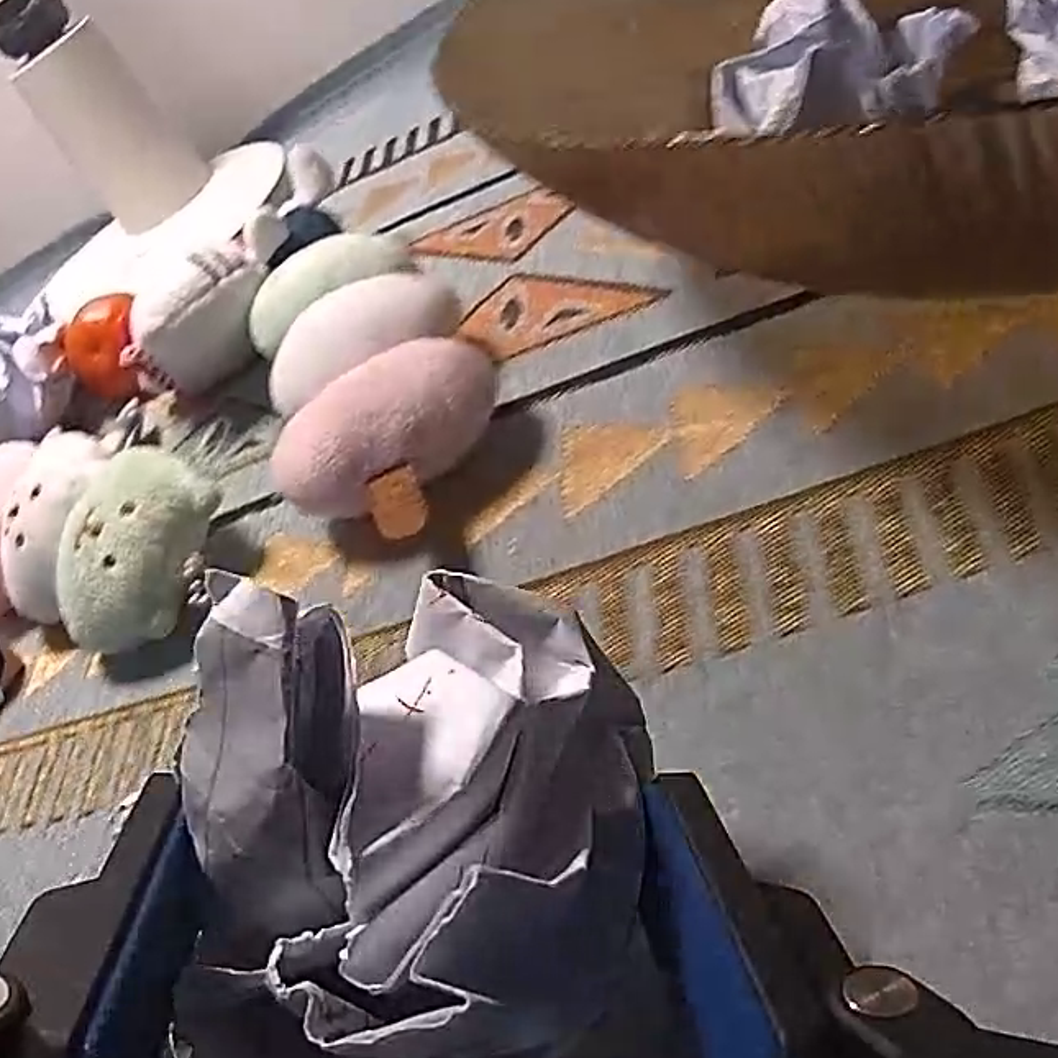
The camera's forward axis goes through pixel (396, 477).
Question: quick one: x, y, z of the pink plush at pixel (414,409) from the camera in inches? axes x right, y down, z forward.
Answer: (0.0, -1.1, 8.6)

